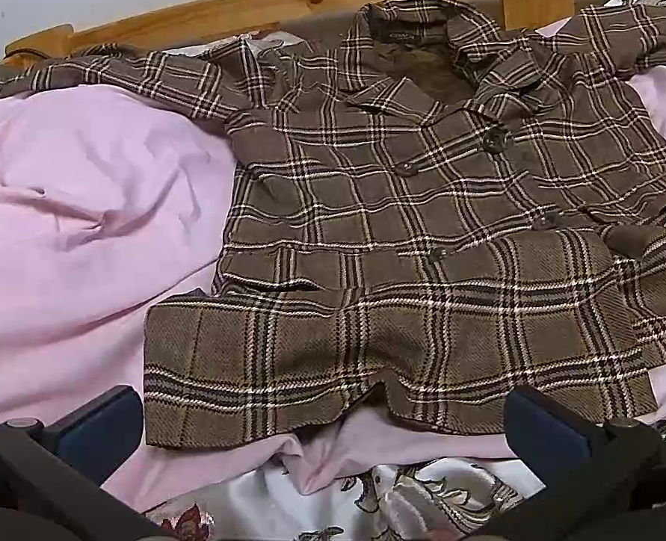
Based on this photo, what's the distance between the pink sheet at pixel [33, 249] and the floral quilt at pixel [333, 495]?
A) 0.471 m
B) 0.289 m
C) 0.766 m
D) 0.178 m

B

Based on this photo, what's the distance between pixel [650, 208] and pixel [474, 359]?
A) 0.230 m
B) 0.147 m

A

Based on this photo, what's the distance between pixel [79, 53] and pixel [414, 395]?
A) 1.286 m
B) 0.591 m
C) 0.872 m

B

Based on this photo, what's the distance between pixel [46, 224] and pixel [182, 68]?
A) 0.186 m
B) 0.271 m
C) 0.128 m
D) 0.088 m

B

